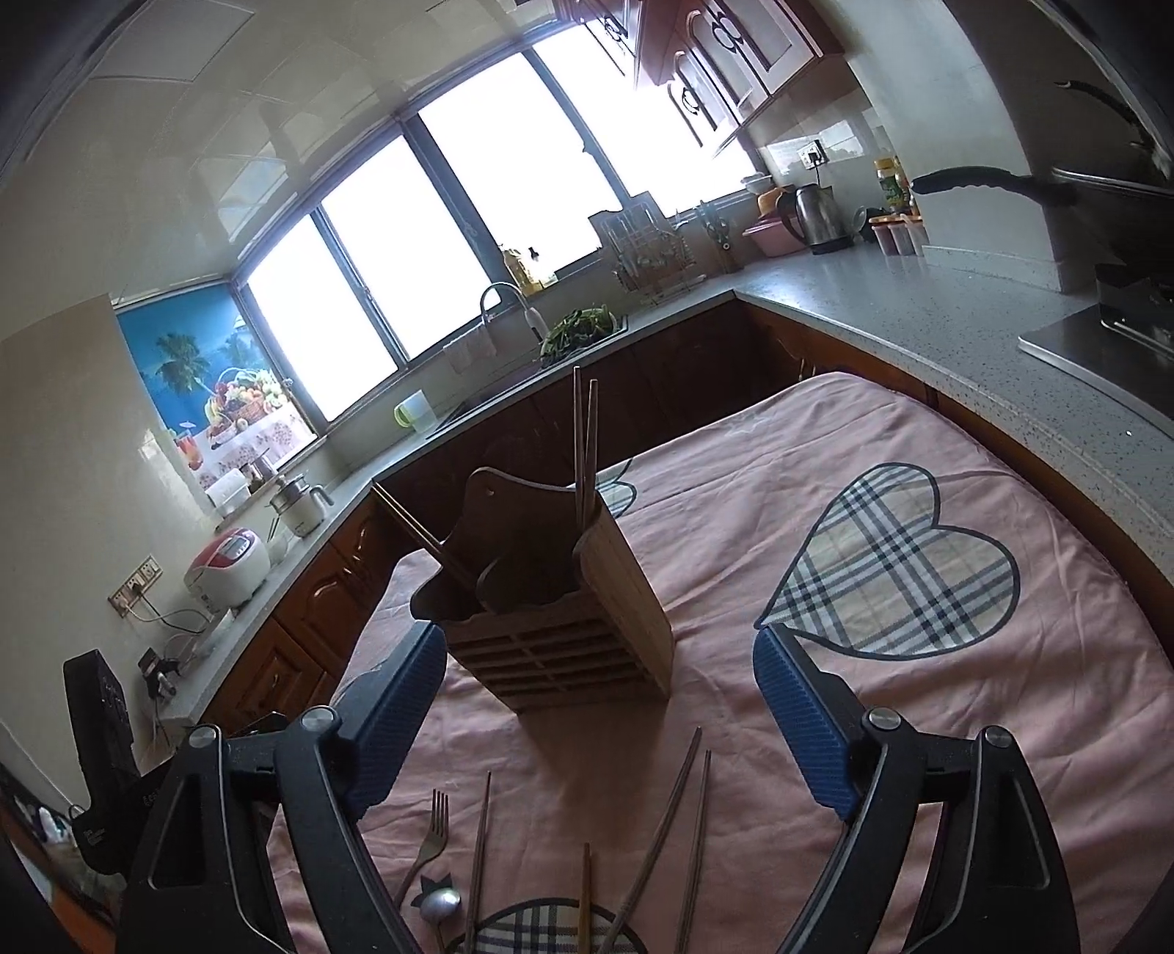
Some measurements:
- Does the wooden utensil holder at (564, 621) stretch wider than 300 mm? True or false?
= False
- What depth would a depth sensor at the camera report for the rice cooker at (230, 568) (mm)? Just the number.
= 1002
